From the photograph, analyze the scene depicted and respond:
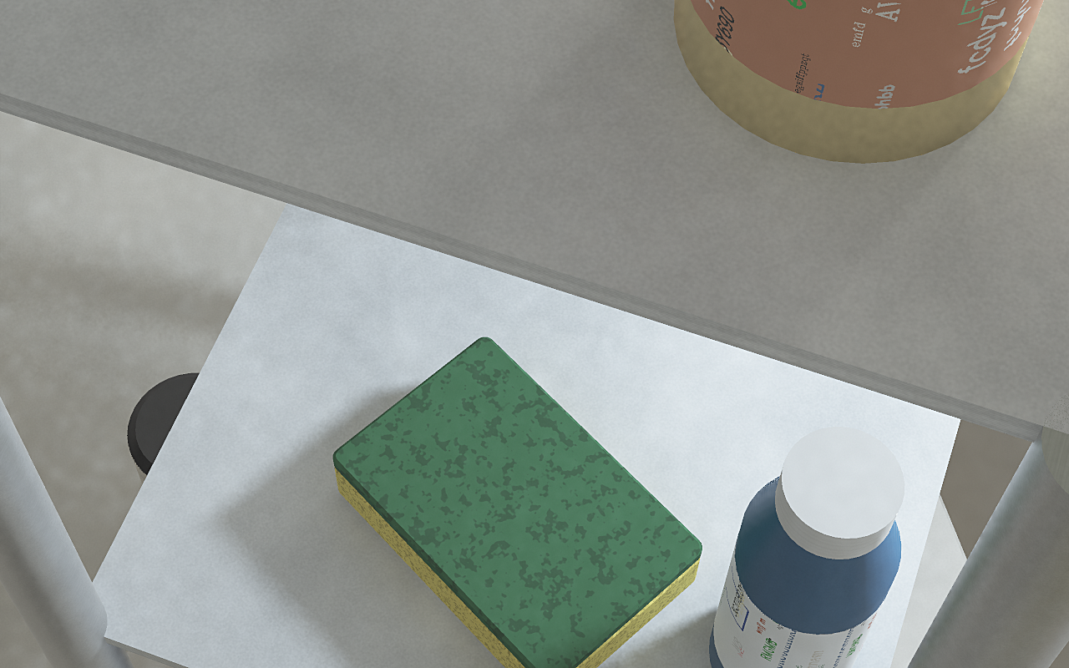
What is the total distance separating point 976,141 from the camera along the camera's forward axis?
309mm

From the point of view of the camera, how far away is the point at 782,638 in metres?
0.504

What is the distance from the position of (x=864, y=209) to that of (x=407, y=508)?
0.285 m

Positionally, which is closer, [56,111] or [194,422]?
[56,111]

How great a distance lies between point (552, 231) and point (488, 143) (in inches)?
0.77

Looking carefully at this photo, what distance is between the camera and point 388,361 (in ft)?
2.021

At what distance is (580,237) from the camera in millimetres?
299

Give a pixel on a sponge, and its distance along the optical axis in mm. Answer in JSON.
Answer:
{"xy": [516, 514], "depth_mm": 563}

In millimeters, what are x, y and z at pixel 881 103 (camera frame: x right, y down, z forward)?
(53, -35, 292)

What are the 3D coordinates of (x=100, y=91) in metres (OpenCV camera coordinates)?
(-0.071, -0.040, 0.311)

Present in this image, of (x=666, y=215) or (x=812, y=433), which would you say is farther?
(x=812, y=433)

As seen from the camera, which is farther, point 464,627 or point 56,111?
point 464,627

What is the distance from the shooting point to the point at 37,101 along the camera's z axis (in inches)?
12.21

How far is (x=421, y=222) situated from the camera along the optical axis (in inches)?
11.80

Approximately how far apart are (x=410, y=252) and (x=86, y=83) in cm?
32.6

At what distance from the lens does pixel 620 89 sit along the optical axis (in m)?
0.313

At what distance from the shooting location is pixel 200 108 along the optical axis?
310mm
